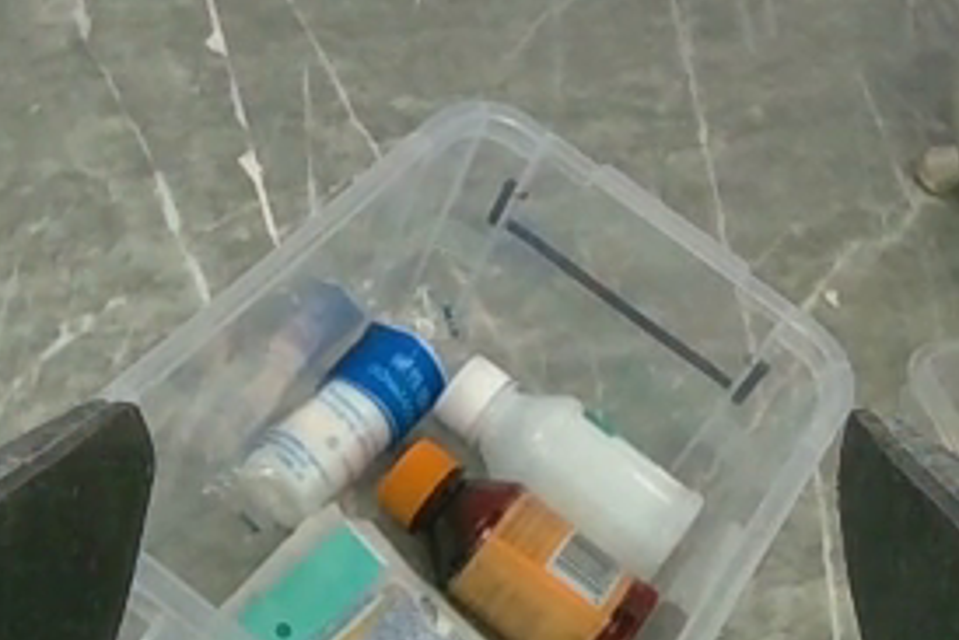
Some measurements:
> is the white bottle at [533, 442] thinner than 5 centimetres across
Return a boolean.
true
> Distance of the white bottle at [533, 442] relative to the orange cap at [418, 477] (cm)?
4.5 centimetres or so.
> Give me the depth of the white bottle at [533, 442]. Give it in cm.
Looks like 48.8 centimetres.
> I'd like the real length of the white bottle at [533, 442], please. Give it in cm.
Maybe 9.8 centimetres.
